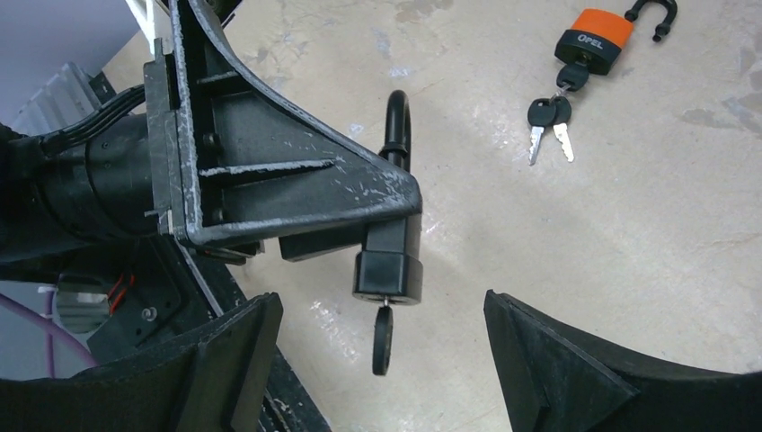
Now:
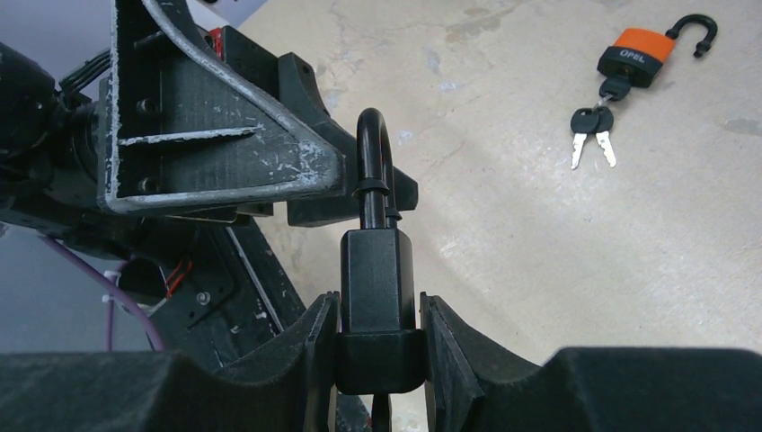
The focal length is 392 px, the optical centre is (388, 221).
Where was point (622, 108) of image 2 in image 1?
[580, 97]
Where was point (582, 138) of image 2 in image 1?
[540, 131]
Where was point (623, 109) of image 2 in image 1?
[581, 98]
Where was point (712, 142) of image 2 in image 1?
[669, 134]
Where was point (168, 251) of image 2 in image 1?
[105, 266]
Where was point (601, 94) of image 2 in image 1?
[559, 84]
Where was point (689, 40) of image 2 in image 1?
[649, 22]
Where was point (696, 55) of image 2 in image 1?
[656, 39]
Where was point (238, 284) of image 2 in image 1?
[187, 297]
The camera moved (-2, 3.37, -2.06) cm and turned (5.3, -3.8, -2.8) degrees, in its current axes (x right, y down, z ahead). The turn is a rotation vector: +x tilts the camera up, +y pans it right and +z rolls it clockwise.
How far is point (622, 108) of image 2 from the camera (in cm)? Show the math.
Same point in image 1: (580, 97)
Lens distortion: small
With the camera's turn undone = (580, 97) rotated by (-5.3, 3.8, 2.8) degrees = (613, 142)
Disparity in y = 142 − 108 = 34 px
Pixels from centre = 142 − 221 = -79 px
Depth = (focal length × move down − pixels from centre × move ahead) / disparity = (392 × 3.37 − (-79) × (-2.06)) / 34 = (1321.04 − 162.74) / 34 = 1158.3 / 34 = 34.1 cm
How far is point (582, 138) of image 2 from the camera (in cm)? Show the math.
Same point in image 1: (540, 131)
Lens distortion: small
With the camera's turn undone = (540, 131) rotated by (-5.3, 3.8, 2.8) degrees = (571, 175)
Disparity in y = 175 − 138 = 37 px
Pixels from centre = 175 − 221 = -46 px
Depth = (focal length × move down − pixels from centre × move ahead) / disparity = (392 × 3.37 − (-46) × (-2.06)) / 37 = (1321.04 − 94.76) / 37 = 1226.28 / 37 = 33.1 cm
